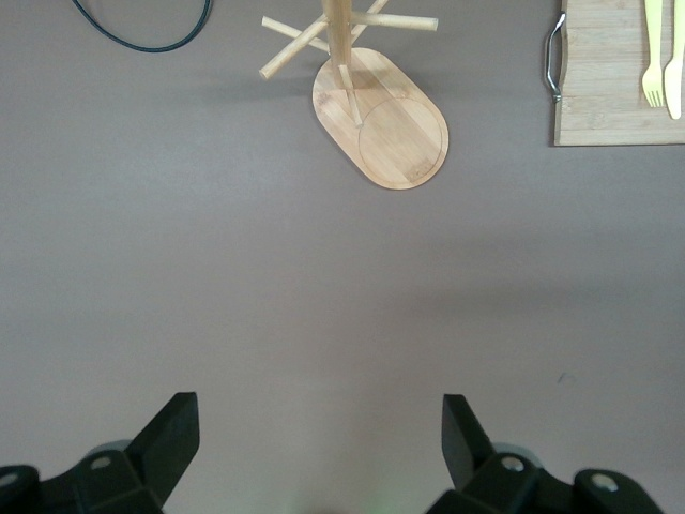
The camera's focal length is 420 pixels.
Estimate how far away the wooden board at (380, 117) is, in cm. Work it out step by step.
True size: about 13.4 cm
Opposite edges: (344, 151), (415, 86)
Size in the image = sqrt((415 - 344)^2 + (151 - 86)^2) = 96 px
Distance = focal length * true size / size in the image = 420 * 13.4 / 96 = 58.6 cm
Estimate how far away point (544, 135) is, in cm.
59.9
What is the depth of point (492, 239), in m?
0.623
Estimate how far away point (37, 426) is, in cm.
67.4
